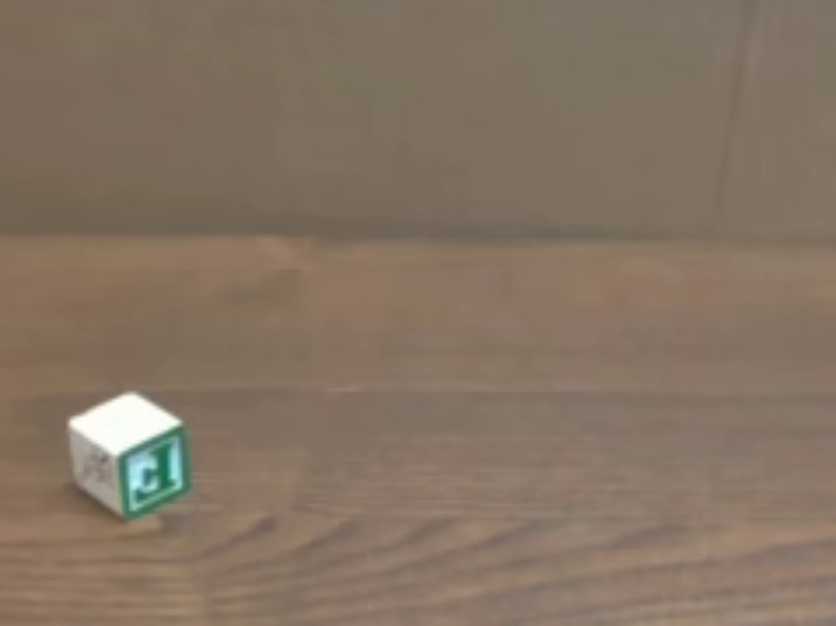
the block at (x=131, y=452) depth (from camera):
387 millimetres
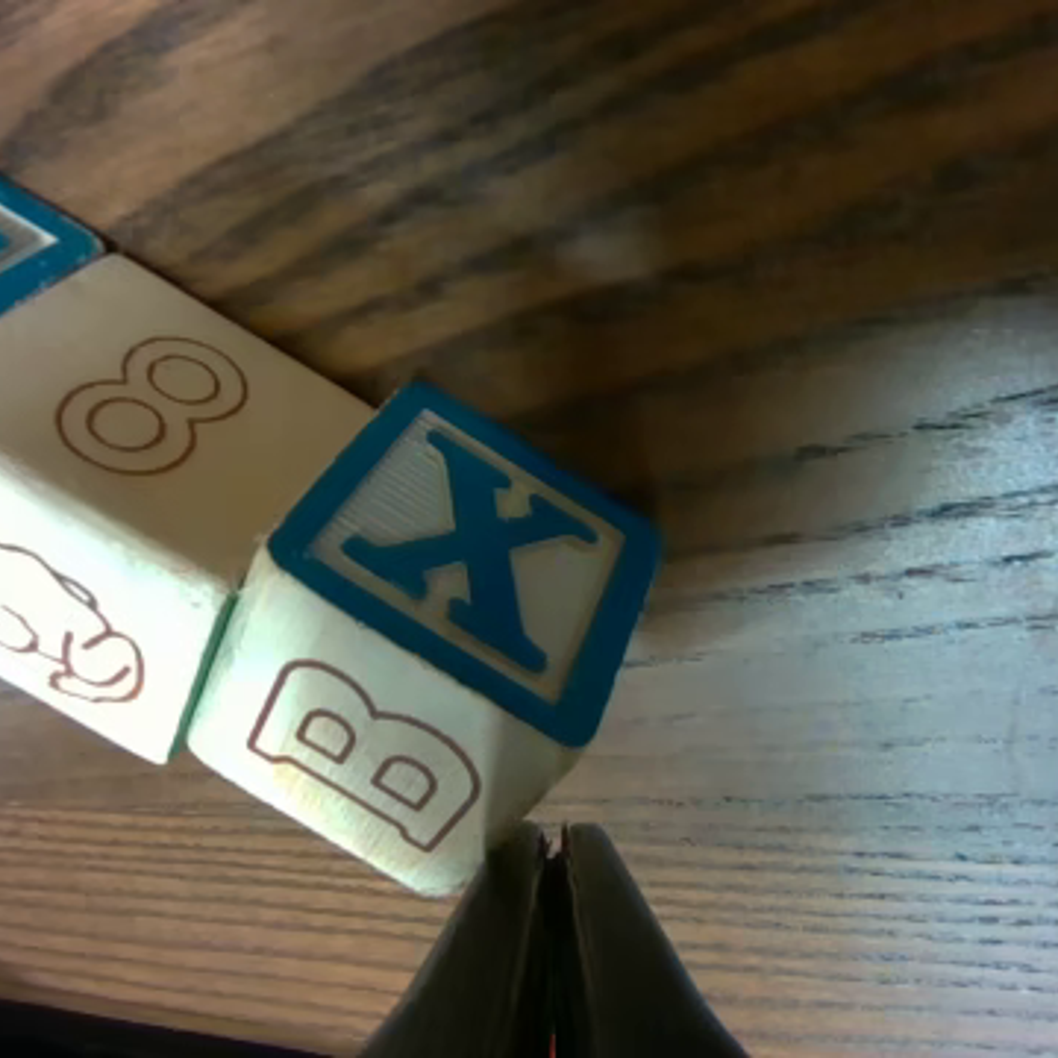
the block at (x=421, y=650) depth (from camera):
75 millimetres
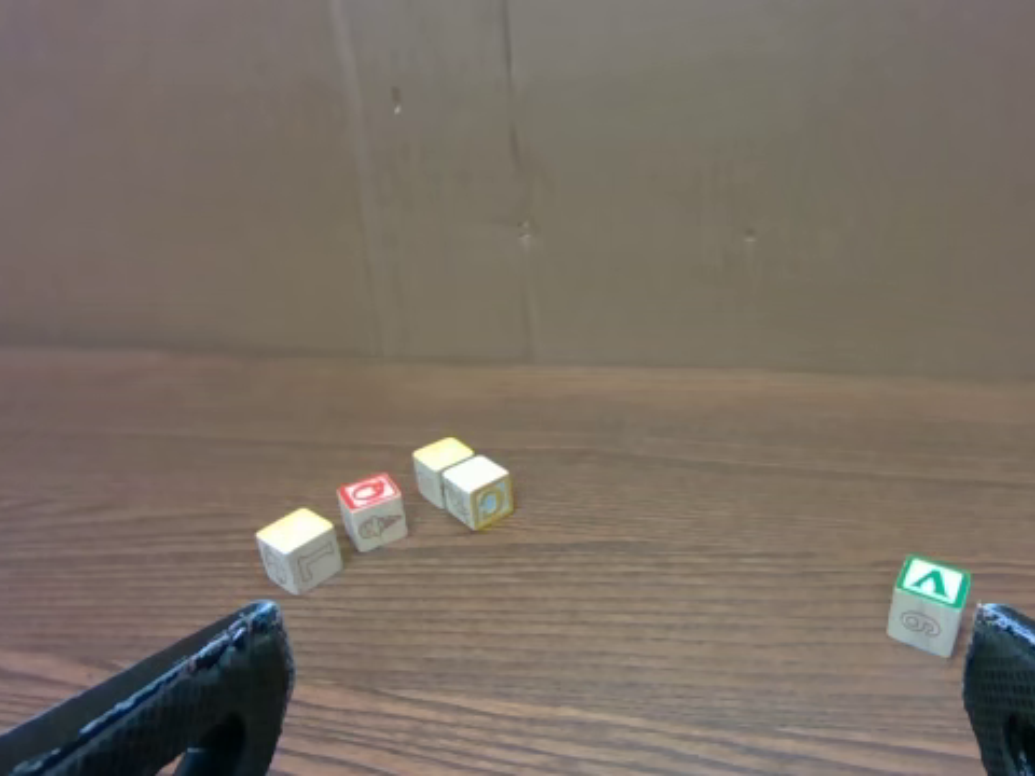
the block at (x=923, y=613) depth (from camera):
325 millimetres
